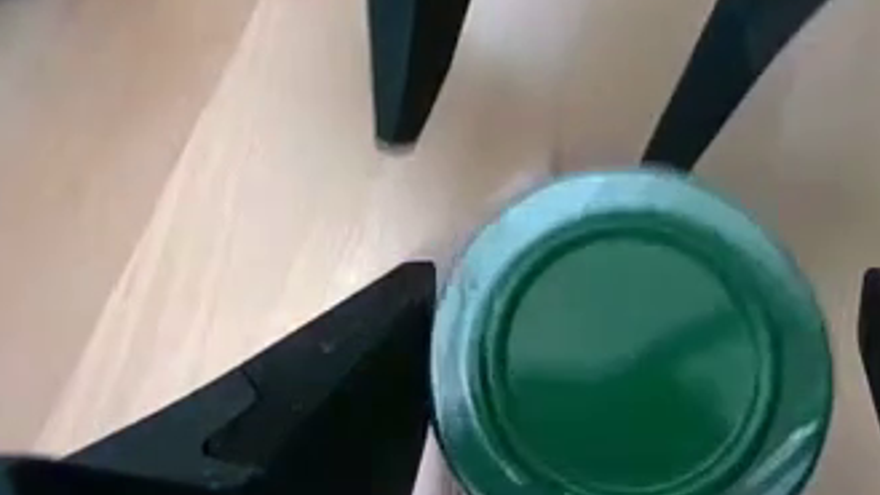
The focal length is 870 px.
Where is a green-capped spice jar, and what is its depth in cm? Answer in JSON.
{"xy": [629, 346], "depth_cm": 8.9}
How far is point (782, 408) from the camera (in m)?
0.088
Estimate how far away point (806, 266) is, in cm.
20.9
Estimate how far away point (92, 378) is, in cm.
19.3
